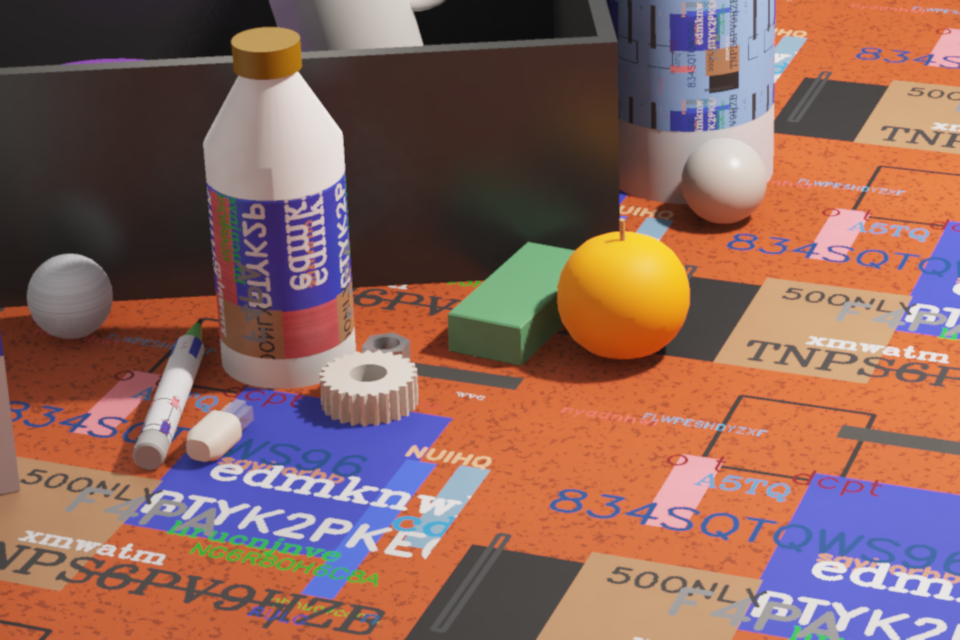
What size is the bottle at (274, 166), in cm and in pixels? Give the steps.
True span ≈ 16.3 cm
Endpoints: (264, 28), (292, 387)
Span in the image = √((292 - 264)² + (387 - 28)²) = 360 px
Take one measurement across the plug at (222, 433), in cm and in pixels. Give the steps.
True span ≈ 1.7 cm
Endpoints: (207, 416), (233, 445)
Span in the image = √((233 - 207)² + (445 - 416)²) = 39 px
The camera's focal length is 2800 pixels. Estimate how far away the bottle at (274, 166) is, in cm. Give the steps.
Distance from the camera = focal length × true span / span in the image = 2800 × 16.3 / 360 = 126.8 cm
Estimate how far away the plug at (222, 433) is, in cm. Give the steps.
Distance from the camera = focal length × true span / span in the image = 2800 × 1.7 / 39 = 122.1 cm
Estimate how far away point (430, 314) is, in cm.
132.9
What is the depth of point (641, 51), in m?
1.403
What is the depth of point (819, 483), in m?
1.175
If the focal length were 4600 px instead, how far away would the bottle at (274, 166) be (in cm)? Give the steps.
Distance from the camera = focal length × true span / span in the image = 4600 × 16.3 / 360 = 208.3 cm
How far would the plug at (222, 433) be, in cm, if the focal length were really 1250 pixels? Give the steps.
Distance from the camera = focal length × true span / span in the image = 1250 × 1.7 / 39 = 54.5 cm
